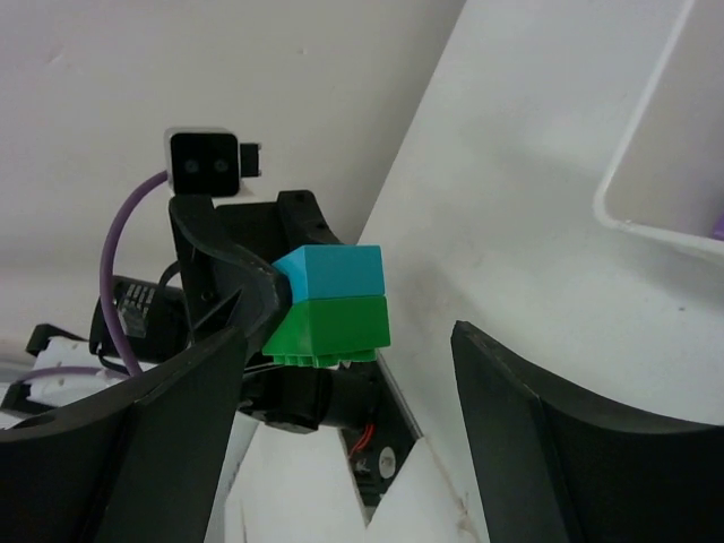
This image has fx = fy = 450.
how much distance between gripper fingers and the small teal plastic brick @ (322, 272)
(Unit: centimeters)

About 2 centimeters

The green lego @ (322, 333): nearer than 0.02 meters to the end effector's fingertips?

Yes

